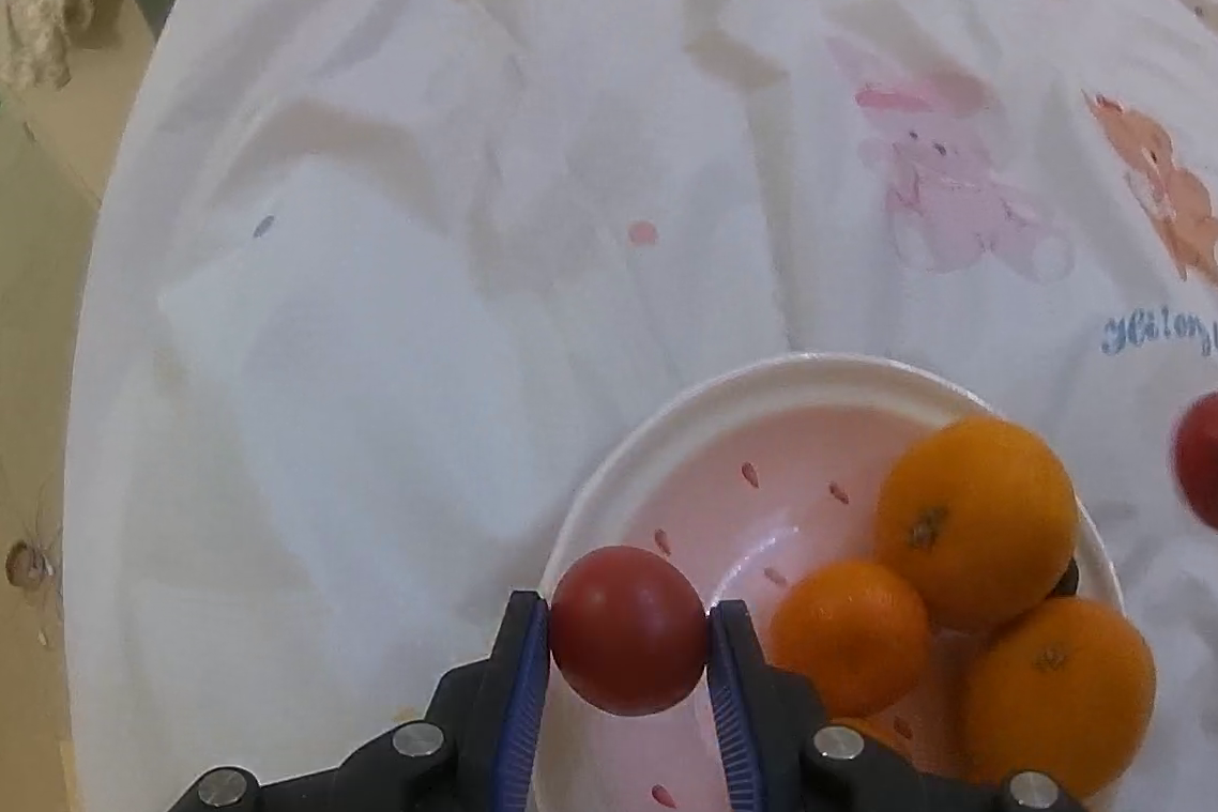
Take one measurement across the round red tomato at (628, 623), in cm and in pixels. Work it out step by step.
Actual size: about 3.2 cm
Edge pixels: (628, 546), (628, 716)
Size in pixels = 716 - 546 = 170 px
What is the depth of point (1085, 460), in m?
0.206
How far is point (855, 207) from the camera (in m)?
0.239
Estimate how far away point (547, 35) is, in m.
0.260
